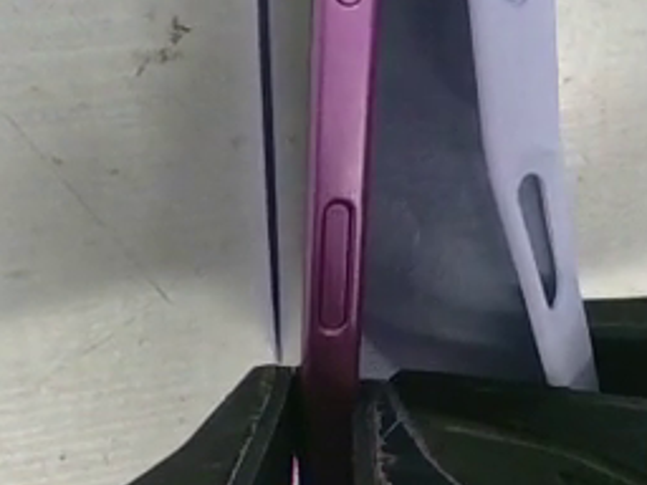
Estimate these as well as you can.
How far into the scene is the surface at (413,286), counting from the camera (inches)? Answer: 6.0 in
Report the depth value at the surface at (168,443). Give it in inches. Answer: 8.2 in
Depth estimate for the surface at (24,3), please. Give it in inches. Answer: 6.6 in
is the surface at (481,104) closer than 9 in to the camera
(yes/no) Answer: yes
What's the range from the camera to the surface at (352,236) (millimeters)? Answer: 136 mm
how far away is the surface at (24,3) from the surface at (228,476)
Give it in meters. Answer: 0.100 m
